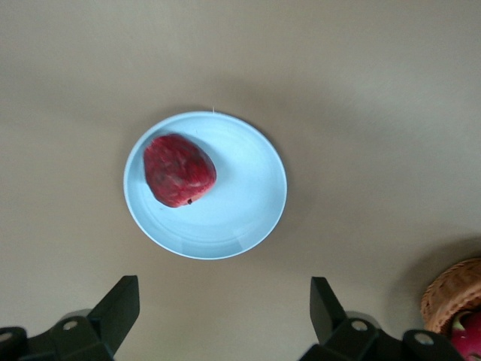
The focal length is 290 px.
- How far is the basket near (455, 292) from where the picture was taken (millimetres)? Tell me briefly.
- Maybe 409mm.
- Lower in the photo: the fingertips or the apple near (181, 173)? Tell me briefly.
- In the photo, the fingertips appear lower than the apple near (181, 173).
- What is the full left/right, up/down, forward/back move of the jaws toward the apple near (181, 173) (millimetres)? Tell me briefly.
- Move 53mm to the left, 61mm up and 142mm forward.
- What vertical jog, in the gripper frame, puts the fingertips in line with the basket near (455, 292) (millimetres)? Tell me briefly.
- Shift 114mm down.
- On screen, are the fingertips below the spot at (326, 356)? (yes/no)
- No.
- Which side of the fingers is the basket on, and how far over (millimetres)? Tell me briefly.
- Roughly 311mm to the right.
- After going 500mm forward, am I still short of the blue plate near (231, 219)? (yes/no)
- No
